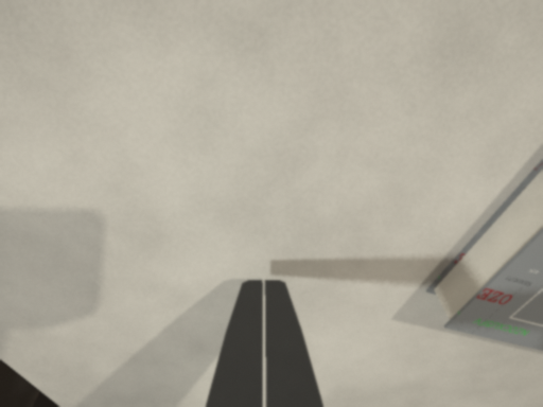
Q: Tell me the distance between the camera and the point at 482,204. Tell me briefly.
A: The point at 482,204 sits about 4.1 inches away.
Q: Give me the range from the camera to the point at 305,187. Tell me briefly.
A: That's 3.9 inches.
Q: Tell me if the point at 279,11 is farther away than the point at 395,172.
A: Nope
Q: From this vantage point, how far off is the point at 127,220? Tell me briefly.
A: I'd estimate 4.1 inches.
